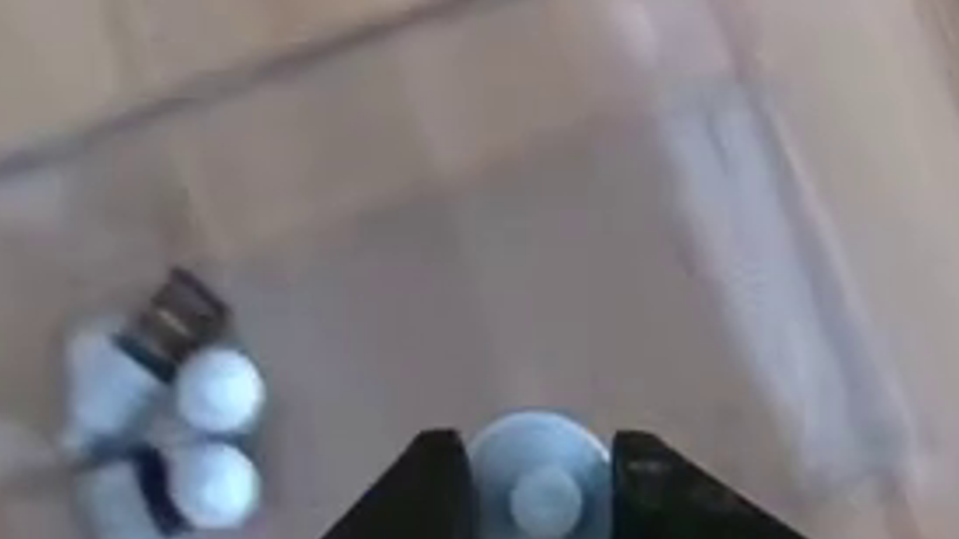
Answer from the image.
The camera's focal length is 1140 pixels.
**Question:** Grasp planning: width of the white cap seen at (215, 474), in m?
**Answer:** 0.020

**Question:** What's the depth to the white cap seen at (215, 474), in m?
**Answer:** 0.253

